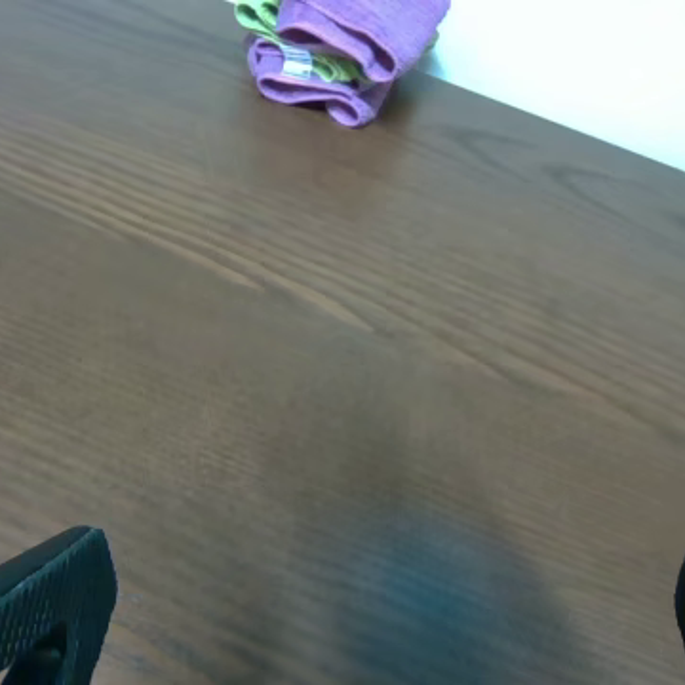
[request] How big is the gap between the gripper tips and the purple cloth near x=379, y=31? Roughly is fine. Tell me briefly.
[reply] Approximately 40 centimetres.
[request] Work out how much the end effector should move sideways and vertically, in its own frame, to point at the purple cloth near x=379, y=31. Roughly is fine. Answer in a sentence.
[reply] It's 1 centimetre to the left and 8 centimetres up.
